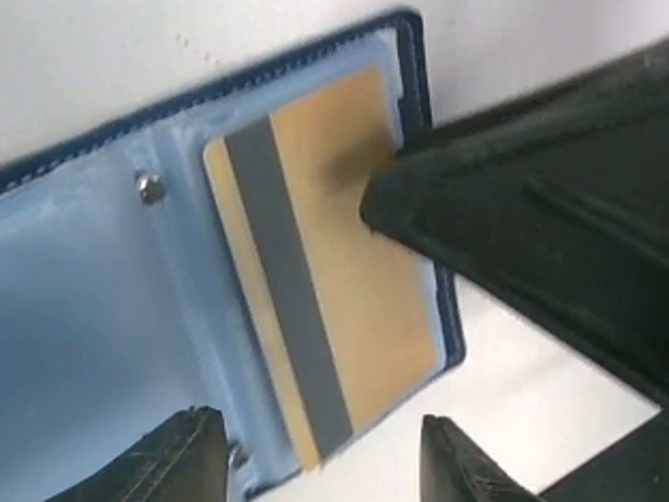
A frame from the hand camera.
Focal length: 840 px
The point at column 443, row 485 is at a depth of 0.11 metres.
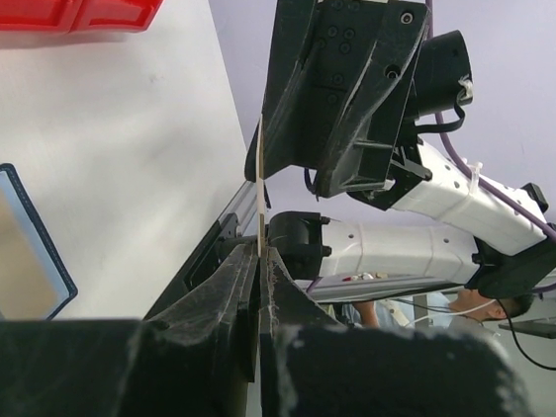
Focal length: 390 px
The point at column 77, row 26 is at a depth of 0.27 metres.
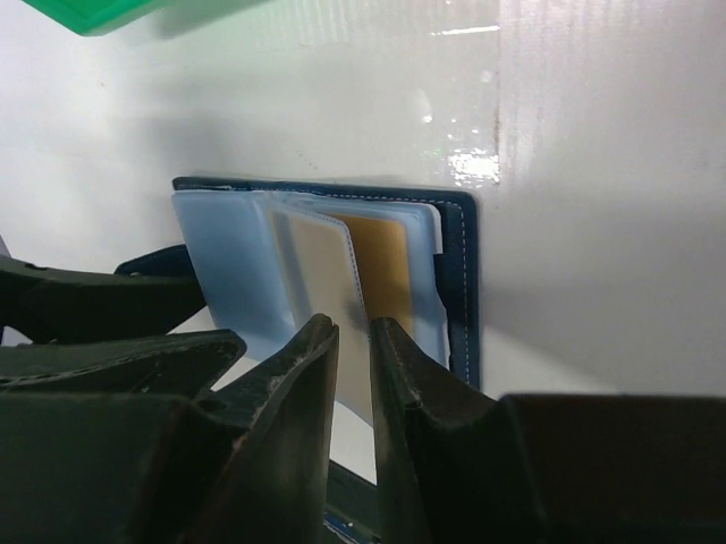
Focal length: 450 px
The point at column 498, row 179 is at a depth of 0.13 metres.
